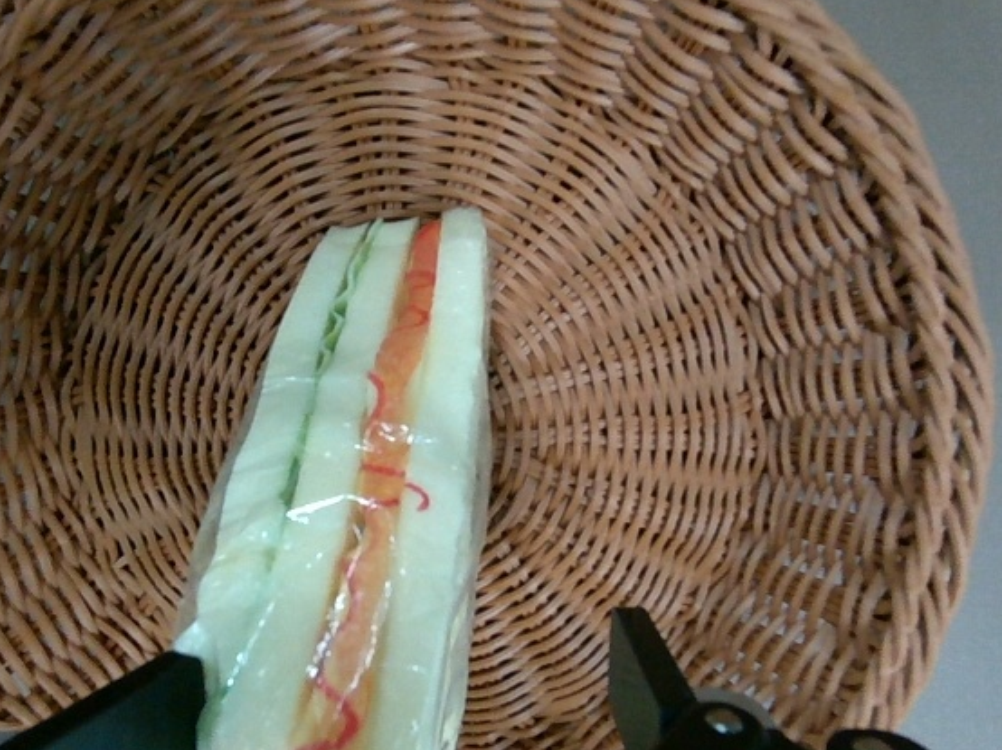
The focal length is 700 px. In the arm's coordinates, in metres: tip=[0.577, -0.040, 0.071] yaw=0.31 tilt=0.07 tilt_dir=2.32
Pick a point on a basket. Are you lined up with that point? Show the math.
Basket: pixel (740, 382)
Going straight down, the gripper lands at: (410, 616)
Offset right in the picture: about 0.095 m
Offset up in the picture: about 0.049 m
Picture right, in the arm's axes = (cos(yaw), sin(yaw)) = (cos(0.31), sin(0.31)) = (0.952, 0.305)
Picture up, in the arm's axes = (-sin(yaw), cos(yaw)) = (-0.305, 0.952)
Move = offset right * picture right + offset up * picture up = 0.095 * (0.952, 0.305) + 0.049 * (-0.305, 0.952) = (0.075, 0.076) m
Target = tip + move = (0.577, -0.040) + (0.075, 0.076) = (0.652, 0.036) m
Distance to move = sqrt(0.075^2 + 0.076^2) = 0.107 m
Lined up (within 0.02 m)? 0.107 >= 0.02, so no
